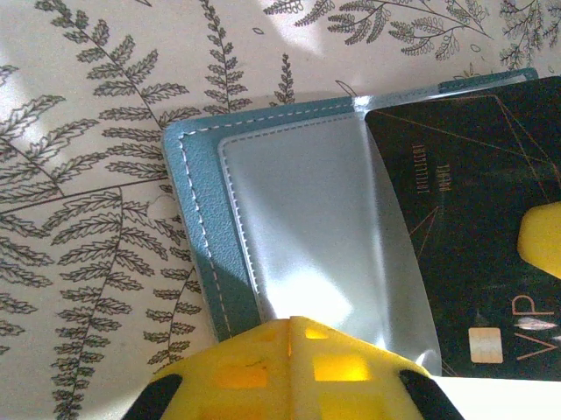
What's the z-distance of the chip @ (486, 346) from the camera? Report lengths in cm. 10.1 cm
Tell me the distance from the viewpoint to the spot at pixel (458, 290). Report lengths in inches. 4.1 in
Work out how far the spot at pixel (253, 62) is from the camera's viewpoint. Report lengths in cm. 9.7 cm
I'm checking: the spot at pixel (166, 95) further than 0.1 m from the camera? No
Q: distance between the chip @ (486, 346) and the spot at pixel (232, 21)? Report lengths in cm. 12.0 cm
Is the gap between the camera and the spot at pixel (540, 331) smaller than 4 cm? No
